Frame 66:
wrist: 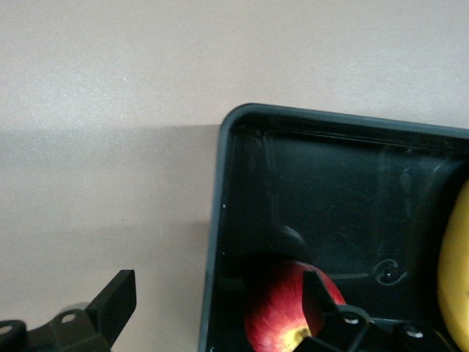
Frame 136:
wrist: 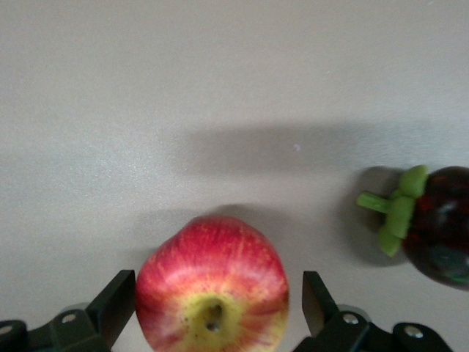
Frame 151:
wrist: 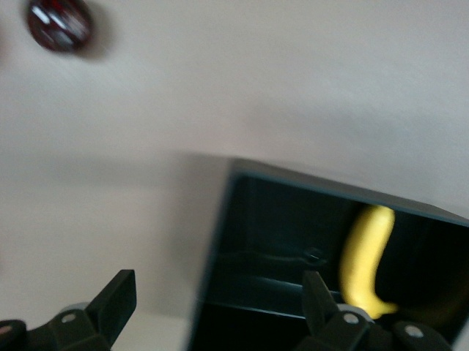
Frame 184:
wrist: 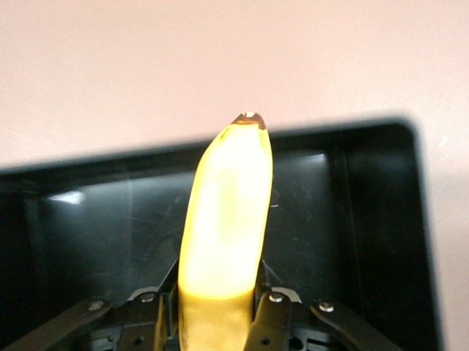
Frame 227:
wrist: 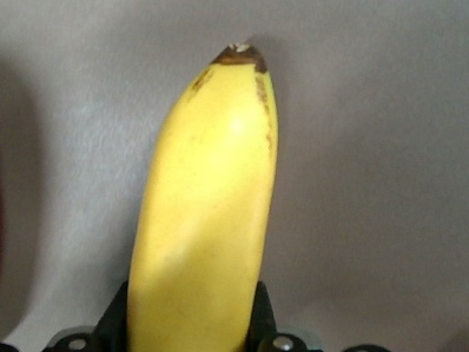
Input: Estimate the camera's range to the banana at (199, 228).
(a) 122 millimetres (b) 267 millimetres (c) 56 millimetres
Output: (a) 122 millimetres
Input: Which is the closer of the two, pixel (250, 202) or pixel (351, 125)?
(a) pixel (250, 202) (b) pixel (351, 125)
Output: (a) pixel (250, 202)
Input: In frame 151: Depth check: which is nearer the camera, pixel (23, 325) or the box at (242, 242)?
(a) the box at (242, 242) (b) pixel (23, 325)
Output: (b) pixel (23, 325)
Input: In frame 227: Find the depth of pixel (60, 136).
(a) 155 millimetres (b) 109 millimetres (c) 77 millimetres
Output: (a) 155 millimetres
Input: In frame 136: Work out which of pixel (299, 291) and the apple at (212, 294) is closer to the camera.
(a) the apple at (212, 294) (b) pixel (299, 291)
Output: (a) the apple at (212, 294)
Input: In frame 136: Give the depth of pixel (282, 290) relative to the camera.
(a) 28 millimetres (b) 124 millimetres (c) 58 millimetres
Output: (b) 124 millimetres
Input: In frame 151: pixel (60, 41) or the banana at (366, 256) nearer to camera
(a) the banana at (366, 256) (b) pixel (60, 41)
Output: (b) pixel (60, 41)
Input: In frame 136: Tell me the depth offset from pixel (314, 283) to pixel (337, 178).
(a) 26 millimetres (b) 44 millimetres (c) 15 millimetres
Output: (b) 44 millimetres
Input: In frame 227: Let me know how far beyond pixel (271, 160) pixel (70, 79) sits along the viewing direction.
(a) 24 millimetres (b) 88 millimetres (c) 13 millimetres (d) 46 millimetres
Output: (a) 24 millimetres
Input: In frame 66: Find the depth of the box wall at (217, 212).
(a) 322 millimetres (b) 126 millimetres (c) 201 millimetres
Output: (b) 126 millimetres
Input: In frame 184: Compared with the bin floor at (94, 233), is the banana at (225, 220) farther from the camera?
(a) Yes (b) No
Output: (b) No
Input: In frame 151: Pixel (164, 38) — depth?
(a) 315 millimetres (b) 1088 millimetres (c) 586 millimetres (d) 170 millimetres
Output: (a) 315 millimetres
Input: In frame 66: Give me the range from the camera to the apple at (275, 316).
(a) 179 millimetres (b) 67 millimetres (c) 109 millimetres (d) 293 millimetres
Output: (a) 179 millimetres
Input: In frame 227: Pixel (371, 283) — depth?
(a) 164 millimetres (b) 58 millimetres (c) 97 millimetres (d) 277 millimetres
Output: (a) 164 millimetres
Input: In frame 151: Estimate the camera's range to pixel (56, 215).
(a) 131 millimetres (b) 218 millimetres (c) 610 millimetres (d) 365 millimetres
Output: (d) 365 millimetres
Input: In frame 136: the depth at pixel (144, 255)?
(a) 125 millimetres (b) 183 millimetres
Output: (b) 183 millimetres
